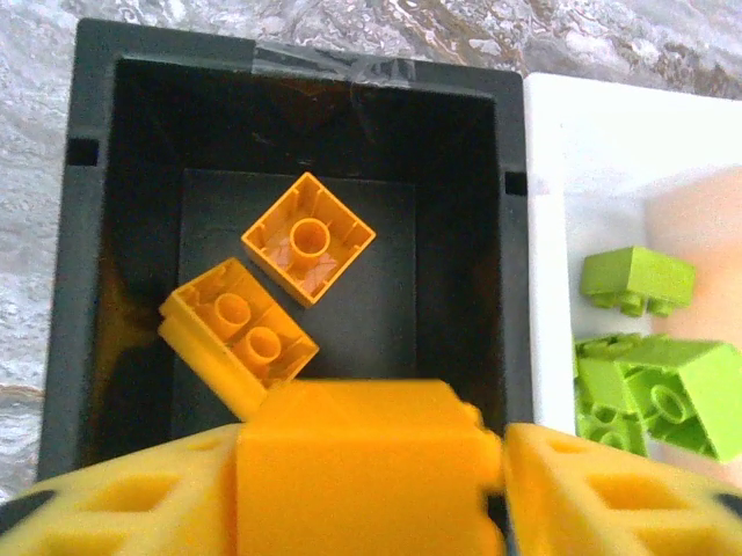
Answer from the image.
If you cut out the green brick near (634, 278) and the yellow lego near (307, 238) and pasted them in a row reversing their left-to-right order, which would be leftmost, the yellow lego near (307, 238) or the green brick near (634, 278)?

the green brick

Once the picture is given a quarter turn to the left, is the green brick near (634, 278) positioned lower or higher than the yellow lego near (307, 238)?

higher

